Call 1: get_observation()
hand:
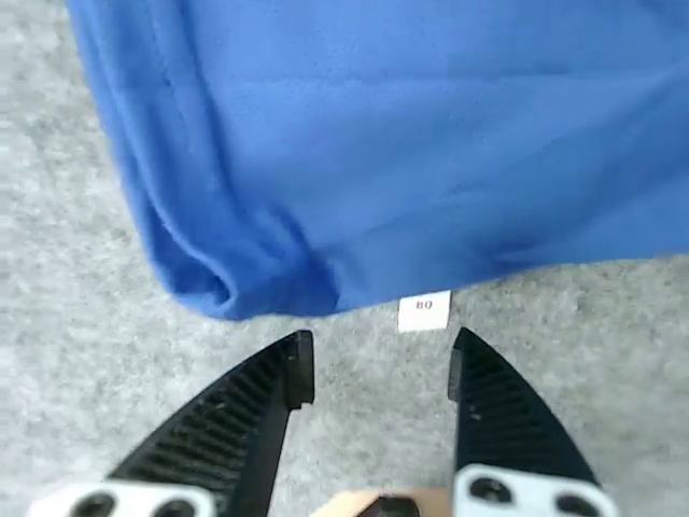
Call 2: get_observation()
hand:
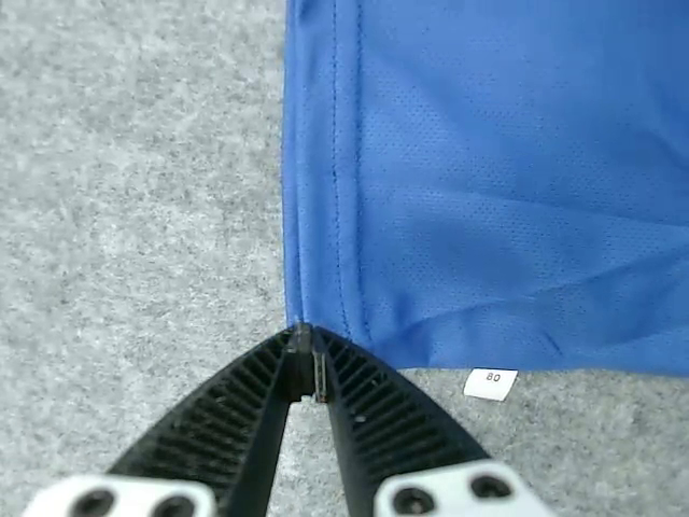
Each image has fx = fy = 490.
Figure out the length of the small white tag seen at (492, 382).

15 mm.

